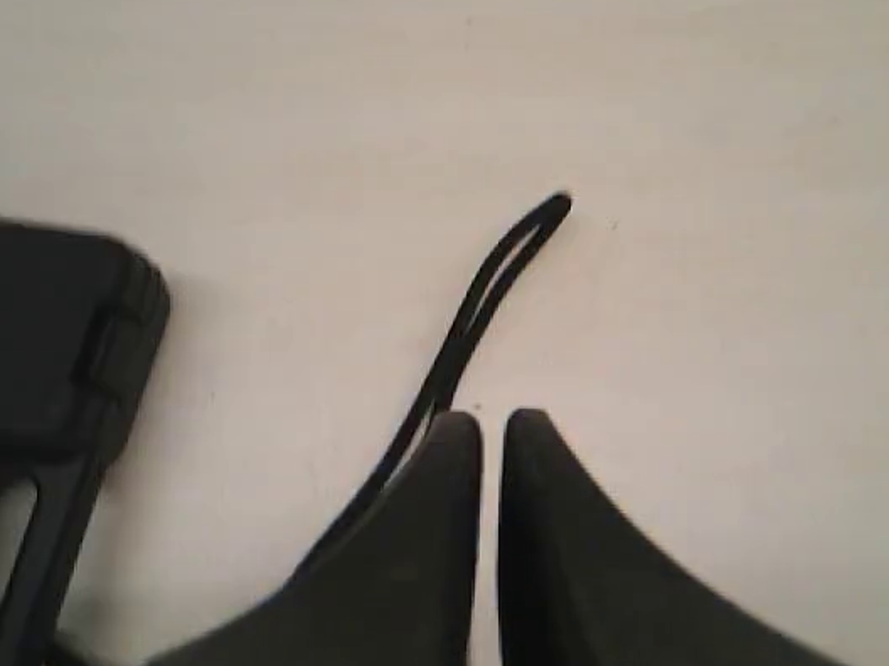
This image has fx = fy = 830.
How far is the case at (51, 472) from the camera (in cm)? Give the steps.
Physical size: about 13.5 cm
Opposite edges: (51, 227), (51, 639)
Apparent size = 639 - 227 = 412 px
Depth = focal length * physical size / apparent size = 830 * 13.5 / 412 = 27.2 cm
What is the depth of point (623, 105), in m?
0.394
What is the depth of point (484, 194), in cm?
37.3
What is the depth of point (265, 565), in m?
0.313
